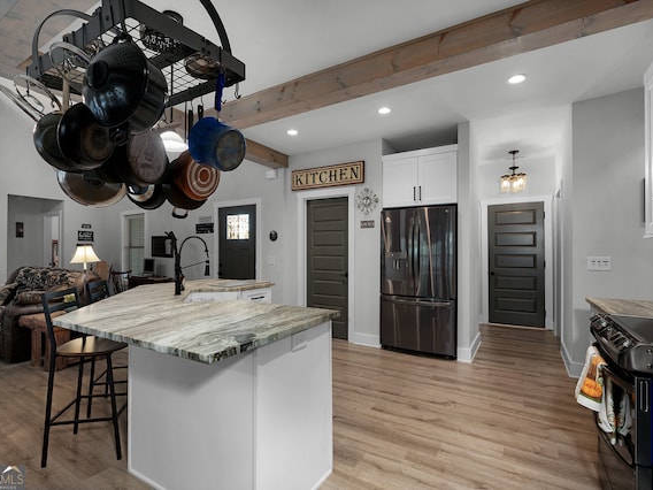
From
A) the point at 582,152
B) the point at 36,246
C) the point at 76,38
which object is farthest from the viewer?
the point at 36,246

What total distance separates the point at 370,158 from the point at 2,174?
628 centimetres

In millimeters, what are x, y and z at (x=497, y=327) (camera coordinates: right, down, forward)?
(2738, 1320, 5401)

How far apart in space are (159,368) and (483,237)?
17.3 ft

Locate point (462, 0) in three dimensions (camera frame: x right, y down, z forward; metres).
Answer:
(0.81, -1.45, 1.99)

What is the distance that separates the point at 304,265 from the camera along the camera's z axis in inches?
194

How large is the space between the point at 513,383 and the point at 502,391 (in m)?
0.26

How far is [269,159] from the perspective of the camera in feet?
15.5

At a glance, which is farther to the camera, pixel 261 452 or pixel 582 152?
pixel 582 152

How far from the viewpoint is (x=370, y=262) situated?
4.37 metres

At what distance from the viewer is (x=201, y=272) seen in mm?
6174

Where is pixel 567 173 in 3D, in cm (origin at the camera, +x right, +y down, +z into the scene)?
(265, -79, 372)

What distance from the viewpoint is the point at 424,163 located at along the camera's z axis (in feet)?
13.3

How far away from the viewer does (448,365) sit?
3655 millimetres

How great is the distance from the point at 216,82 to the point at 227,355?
3.91 feet

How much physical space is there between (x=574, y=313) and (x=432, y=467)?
7.83ft

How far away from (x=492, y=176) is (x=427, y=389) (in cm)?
389

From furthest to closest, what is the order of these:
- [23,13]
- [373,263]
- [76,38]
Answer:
[373,263] > [23,13] > [76,38]

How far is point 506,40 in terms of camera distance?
2.06 m

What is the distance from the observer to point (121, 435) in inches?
86.3

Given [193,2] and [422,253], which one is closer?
[193,2]

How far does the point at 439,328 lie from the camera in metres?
3.84

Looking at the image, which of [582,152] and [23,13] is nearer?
[23,13]
